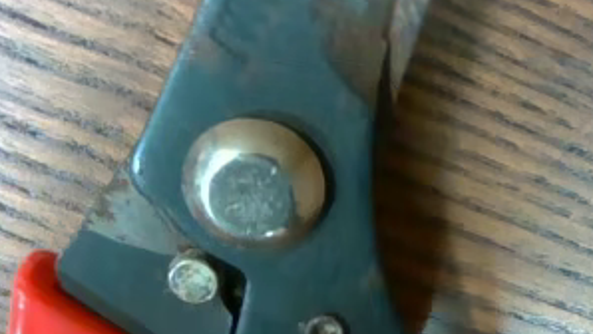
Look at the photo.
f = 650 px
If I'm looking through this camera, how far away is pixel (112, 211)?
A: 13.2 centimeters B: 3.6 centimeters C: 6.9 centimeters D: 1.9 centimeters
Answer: C: 6.9 centimeters
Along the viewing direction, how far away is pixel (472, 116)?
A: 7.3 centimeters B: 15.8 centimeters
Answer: A: 7.3 centimeters
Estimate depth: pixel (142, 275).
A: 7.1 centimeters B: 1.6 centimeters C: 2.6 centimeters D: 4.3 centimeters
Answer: A: 7.1 centimeters
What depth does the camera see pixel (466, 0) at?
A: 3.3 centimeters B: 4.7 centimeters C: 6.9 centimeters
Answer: C: 6.9 centimeters
